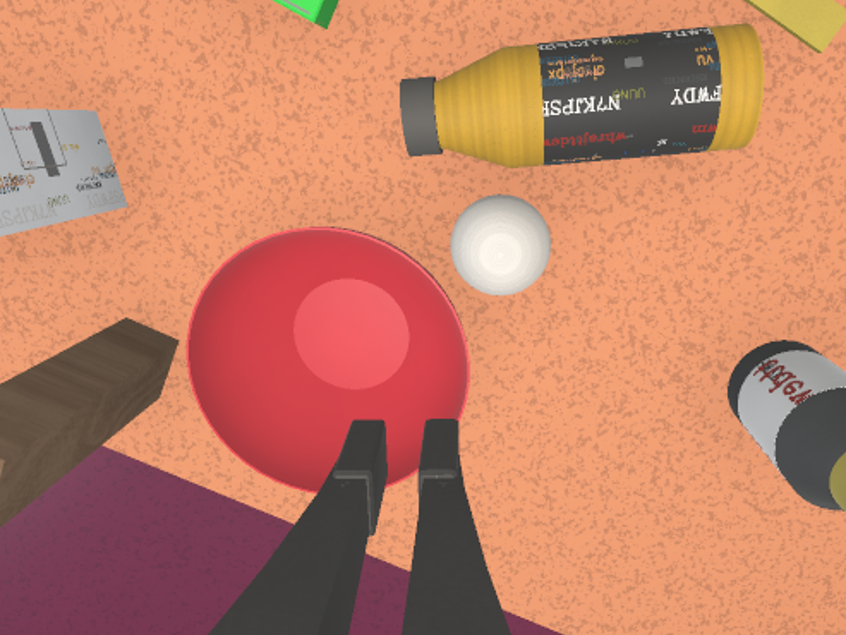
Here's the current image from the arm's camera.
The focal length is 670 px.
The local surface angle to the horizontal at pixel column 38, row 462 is 90 degrees.
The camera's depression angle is 72 degrees.
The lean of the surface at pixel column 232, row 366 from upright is 33 degrees.
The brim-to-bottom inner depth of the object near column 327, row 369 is 4.6 cm.
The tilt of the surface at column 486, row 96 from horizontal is 25 degrees.
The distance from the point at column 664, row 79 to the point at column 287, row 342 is 20.0 cm.
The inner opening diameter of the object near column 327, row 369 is 11.5 cm.
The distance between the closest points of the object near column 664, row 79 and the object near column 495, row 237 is 1.1 cm.
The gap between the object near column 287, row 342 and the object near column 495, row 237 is 1.1 cm.
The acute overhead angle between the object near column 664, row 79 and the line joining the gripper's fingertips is 5 degrees.
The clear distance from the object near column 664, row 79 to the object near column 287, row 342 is 3.6 cm.
